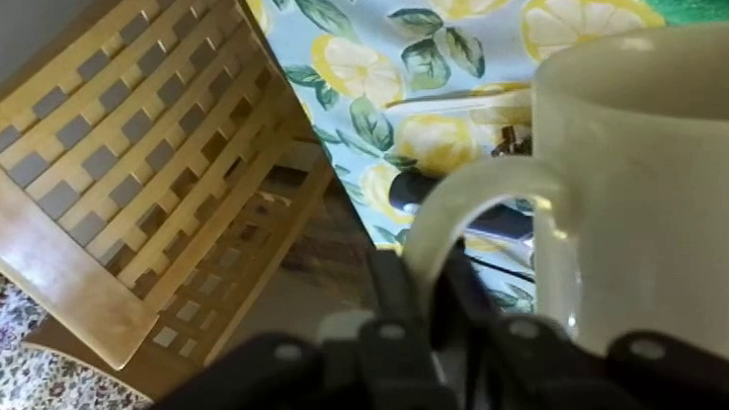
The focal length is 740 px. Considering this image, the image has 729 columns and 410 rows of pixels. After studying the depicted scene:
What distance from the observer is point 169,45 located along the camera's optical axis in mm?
950

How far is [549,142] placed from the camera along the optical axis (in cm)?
16.6

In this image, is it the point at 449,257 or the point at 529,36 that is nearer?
the point at 449,257

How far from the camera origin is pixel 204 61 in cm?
101.3

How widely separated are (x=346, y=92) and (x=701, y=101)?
409 mm

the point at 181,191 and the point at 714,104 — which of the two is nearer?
the point at 714,104

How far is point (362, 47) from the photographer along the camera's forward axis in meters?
0.535

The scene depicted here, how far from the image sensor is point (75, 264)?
0.896 metres

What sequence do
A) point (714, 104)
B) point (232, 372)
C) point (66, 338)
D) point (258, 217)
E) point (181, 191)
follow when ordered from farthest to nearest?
point (258, 217), point (66, 338), point (181, 191), point (714, 104), point (232, 372)

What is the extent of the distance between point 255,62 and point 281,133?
0.119 metres

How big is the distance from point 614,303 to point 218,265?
50.15 inches

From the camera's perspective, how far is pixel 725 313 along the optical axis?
147 millimetres

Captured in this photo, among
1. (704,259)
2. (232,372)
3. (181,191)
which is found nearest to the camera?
(232,372)

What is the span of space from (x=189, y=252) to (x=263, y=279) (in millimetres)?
308

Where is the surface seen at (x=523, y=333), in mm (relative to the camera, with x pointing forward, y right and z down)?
(129, 27, 22)

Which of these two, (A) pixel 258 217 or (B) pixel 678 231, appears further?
(A) pixel 258 217

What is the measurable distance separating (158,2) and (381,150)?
0.440m

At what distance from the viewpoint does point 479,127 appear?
0.551 metres

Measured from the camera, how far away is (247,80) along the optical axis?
1.093 metres

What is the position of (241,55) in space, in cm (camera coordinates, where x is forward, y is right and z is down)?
(107.5, -18.1, -22.0)

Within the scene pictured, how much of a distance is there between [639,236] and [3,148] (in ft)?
2.524

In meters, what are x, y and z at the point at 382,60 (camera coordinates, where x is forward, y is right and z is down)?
(0.539, 0.012, -0.104)

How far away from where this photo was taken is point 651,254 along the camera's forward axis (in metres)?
0.150
